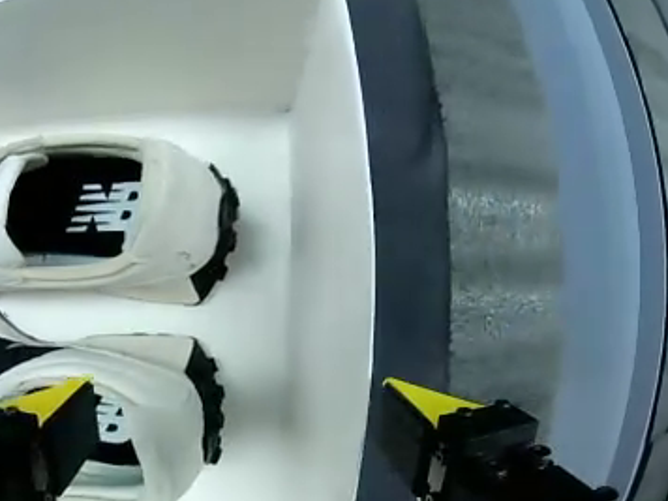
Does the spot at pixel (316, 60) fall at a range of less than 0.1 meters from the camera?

no

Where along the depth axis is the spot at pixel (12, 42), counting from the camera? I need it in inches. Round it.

5 inches

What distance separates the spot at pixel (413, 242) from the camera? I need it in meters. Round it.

0.28 meters

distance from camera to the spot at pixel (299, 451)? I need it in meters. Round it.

0.20 meters

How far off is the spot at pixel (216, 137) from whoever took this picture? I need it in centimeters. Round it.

25 centimeters

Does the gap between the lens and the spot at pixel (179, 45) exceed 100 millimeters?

yes

